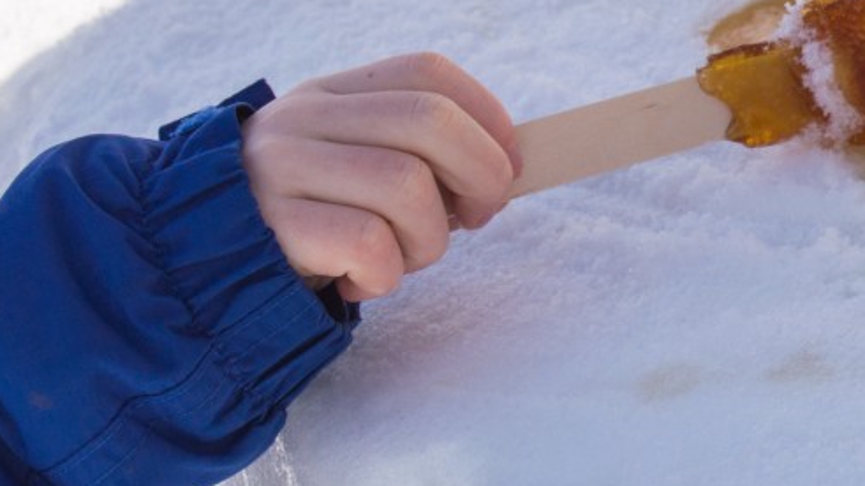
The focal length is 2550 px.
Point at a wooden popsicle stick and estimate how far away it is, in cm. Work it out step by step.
Position in the image: (617, 134)
Edges: (524, 161), (724, 104)
Span in the image = sqrt((724 - 524)**2 + (161 - 104)**2) = 208 px
Actual span ~ 5.7 cm
Distance = focal length * actual span / span in the image = 2550 * 5.7 / 208 = 69.9 cm
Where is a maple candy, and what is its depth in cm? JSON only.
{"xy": [832, 73], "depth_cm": 70.0}
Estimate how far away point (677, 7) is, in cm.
81.0
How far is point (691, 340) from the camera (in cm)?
67.7
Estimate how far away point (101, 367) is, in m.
0.633
